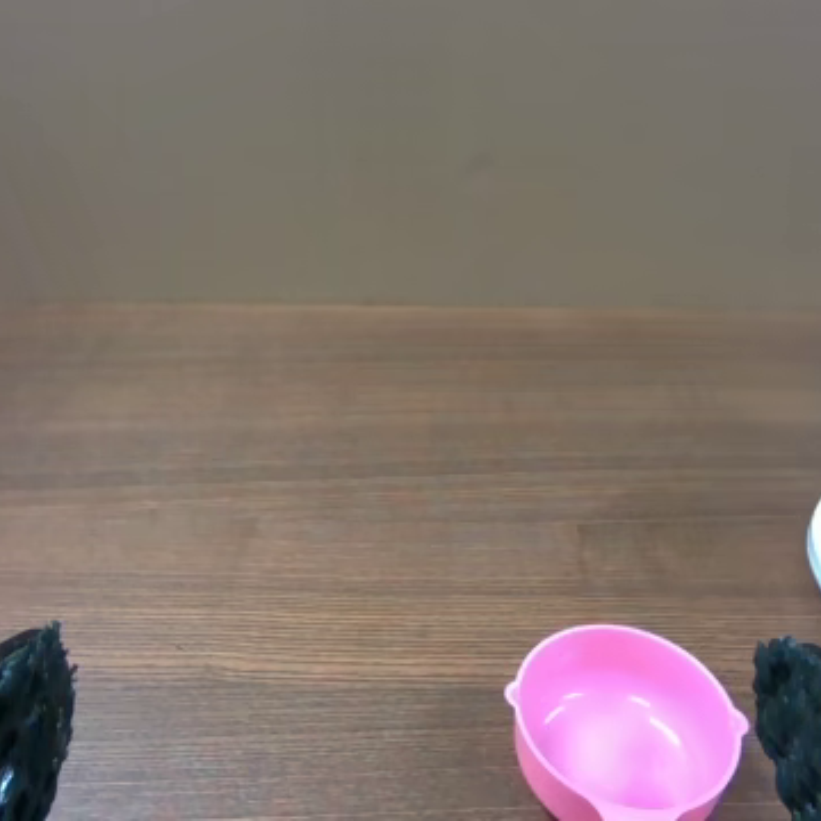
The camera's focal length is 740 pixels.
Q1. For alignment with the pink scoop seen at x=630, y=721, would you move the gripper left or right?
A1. Right!

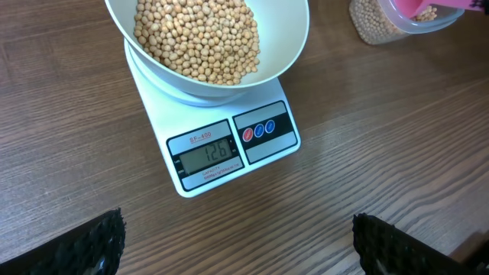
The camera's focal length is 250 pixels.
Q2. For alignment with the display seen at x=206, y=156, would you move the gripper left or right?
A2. Left!

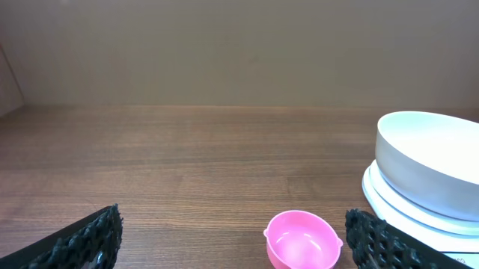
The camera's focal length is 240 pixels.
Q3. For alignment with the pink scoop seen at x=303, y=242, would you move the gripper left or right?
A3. Right!

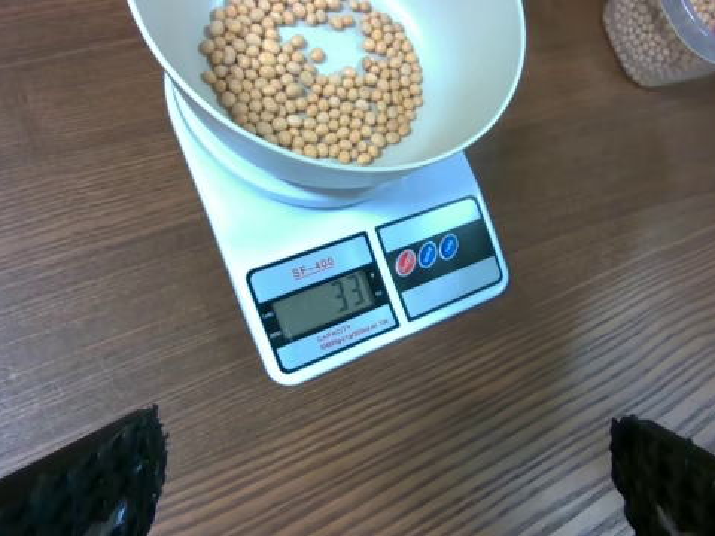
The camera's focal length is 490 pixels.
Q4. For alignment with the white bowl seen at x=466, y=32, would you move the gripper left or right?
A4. Right!

